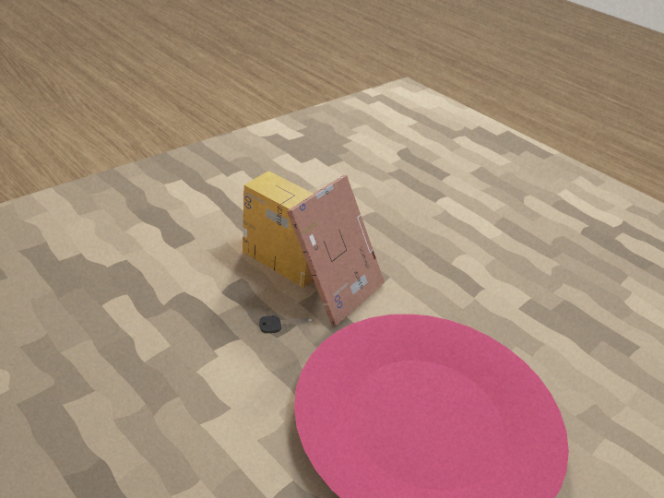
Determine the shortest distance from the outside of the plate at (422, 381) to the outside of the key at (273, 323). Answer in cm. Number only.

3.9

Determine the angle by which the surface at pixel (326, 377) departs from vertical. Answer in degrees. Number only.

76

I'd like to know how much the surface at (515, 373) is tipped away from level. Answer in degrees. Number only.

14

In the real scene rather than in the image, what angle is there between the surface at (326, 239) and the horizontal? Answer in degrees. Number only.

58

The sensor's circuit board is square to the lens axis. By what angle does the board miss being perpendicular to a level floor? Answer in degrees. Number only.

38

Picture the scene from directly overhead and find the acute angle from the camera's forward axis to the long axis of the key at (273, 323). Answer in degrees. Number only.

72

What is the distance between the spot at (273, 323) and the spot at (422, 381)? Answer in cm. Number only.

16.0

